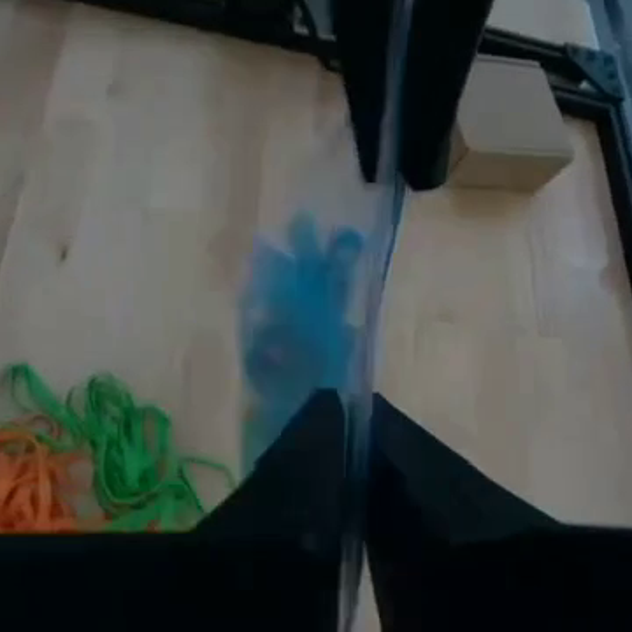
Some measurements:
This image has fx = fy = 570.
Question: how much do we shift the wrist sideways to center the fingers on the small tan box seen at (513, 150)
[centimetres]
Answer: 17.7cm right

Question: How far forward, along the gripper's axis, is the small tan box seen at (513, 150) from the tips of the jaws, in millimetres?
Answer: 397mm

